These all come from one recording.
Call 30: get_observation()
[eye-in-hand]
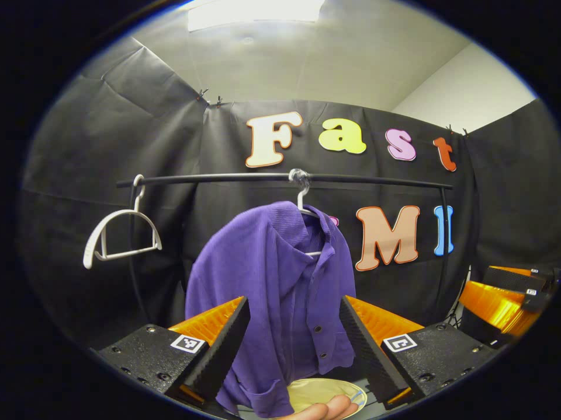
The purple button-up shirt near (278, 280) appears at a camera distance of 0.24 m.
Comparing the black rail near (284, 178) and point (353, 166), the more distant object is point (353, 166).
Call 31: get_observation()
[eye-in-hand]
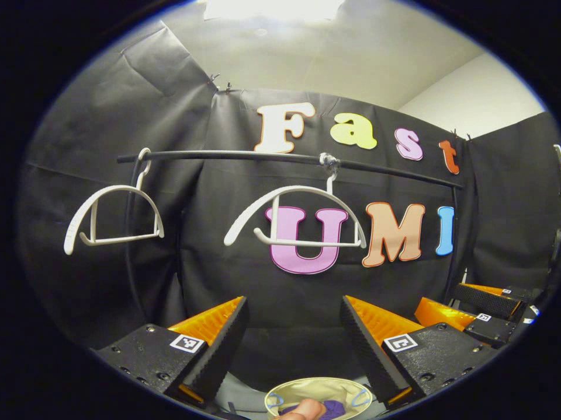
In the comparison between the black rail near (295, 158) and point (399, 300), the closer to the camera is the black rail near (295, 158).
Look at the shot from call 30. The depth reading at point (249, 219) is 0.24 m.
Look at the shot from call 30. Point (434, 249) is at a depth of 0.62 m.
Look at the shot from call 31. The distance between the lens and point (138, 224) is 0.40 m.
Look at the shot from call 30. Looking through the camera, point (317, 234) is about 0.35 m away.
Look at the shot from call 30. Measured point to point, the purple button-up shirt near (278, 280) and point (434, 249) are 0.80 m apart.
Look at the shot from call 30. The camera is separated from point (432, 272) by 0.60 m.
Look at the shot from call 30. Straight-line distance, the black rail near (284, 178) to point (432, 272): 0.83 m.
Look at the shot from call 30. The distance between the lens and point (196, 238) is 0.66 m.
